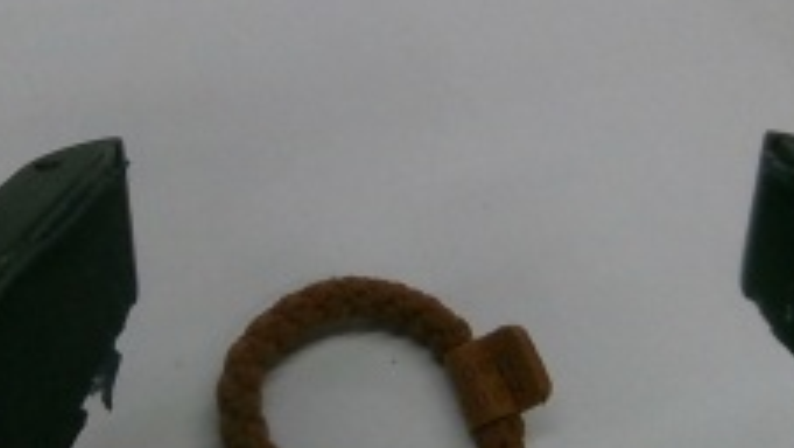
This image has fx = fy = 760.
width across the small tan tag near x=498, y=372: 1.6 centimeters
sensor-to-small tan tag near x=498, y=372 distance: 13.4 centimeters
